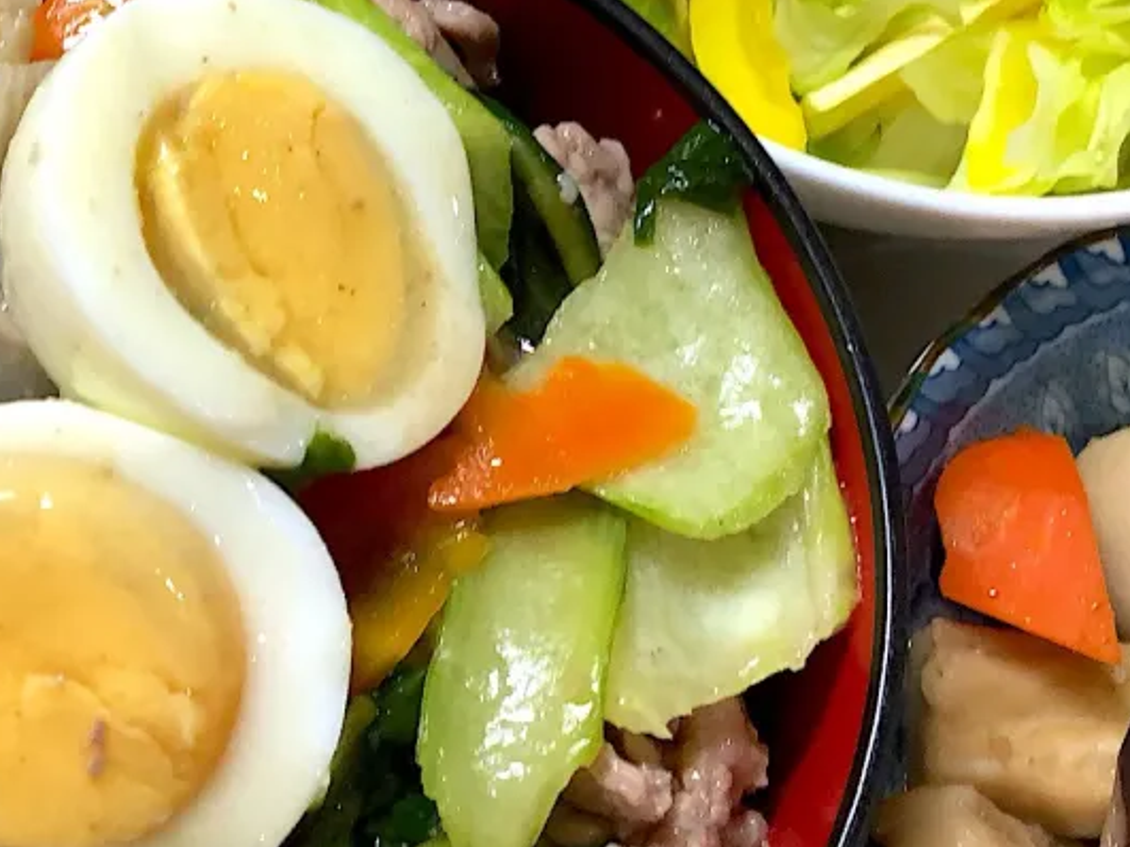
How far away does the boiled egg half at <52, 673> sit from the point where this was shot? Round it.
~22cm.
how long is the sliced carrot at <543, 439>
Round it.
~3cm.
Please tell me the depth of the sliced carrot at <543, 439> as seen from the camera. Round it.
~25cm.
